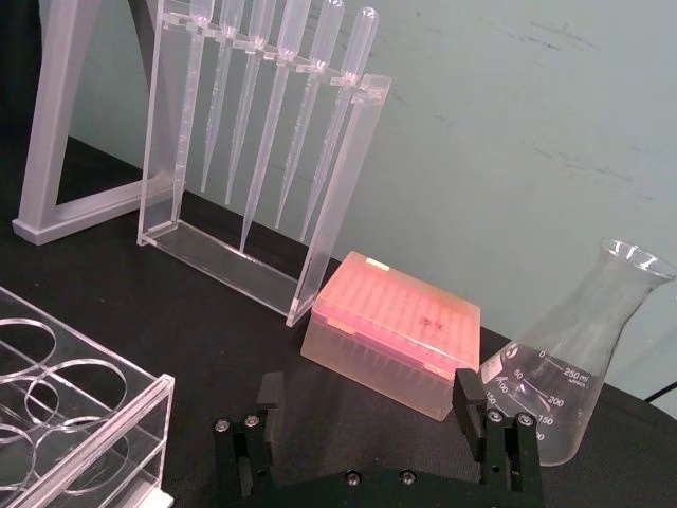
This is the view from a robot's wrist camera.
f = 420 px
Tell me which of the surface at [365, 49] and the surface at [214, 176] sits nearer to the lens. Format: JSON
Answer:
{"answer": "surface at [365, 49]"}
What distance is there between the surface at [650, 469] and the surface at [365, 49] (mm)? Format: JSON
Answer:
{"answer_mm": 366}
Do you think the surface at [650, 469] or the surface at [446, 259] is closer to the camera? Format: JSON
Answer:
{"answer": "surface at [650, 469]"}
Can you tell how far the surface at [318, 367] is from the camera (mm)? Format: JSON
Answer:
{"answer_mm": 298}
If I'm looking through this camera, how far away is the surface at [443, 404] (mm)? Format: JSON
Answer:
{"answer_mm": 281}
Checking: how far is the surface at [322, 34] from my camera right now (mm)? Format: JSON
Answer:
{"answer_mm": 253}
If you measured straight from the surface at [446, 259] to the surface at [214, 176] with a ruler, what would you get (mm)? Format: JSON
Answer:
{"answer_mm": 450}
